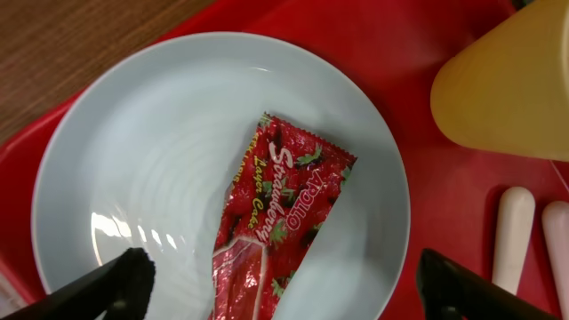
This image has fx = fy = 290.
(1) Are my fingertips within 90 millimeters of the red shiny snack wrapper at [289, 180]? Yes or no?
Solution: yes
